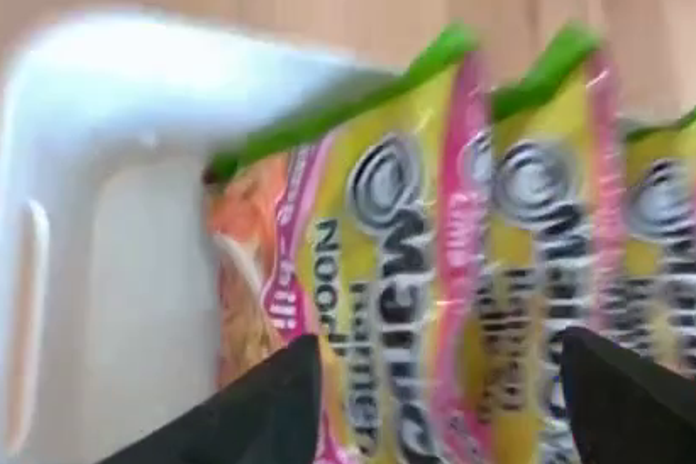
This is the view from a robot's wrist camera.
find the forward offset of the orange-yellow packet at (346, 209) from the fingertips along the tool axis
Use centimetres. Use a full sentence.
The orange-yellow packet at (346, 209) lies ahead of the gripper tips, along the gripper axis, by 3.5 cm.
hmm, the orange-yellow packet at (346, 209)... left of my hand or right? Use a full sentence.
The side of the gripper that the orange-yellow packet at (346, 209) is on is the left.
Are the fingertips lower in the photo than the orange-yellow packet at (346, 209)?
Yes.
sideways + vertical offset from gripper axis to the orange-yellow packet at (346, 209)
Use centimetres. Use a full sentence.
Aligning the claw with the orange-yellow packet at (346, 209) in the gripper's own frame takes 1.9 cm to the left and 2.3 cm up.
